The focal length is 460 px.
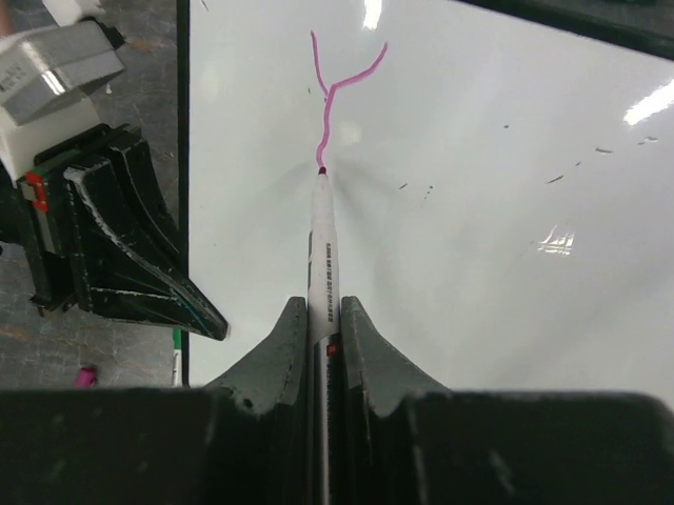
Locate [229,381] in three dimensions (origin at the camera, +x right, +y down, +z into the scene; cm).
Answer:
(-1.9, 2.3, 8.0)

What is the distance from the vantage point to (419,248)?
0.205 meters

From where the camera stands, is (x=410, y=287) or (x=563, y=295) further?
(x=410, y=287)

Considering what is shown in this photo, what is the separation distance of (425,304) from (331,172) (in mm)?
79

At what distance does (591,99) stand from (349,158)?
9.0 centimetres

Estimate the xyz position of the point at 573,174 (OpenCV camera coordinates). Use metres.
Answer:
(0.087, -0.029, 0.168)

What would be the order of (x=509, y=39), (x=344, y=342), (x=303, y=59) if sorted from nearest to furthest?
(x=344, y=342) < (x=509, y=39) < (x=303, y=59)

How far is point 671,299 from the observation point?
7.17 inches

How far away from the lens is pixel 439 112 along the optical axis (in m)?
0.170

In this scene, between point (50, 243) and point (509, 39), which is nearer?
point (509, 39)

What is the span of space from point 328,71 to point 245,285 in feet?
0.416

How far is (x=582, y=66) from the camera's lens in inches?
5.87

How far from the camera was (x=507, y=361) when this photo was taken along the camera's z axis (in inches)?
8.83

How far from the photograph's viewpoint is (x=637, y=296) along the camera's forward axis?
0.609 ft

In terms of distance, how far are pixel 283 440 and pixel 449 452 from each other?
0.043 meters

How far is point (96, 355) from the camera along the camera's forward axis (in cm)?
35.6

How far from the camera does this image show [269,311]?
0.259m

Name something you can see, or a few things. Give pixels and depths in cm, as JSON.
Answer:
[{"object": "magenta Y-shaped stroke", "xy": [329, 95], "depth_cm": 17.9}, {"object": "board", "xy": [540, 230], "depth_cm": 18.3}, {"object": "white marker", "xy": [323, 254], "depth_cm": 13.7}]
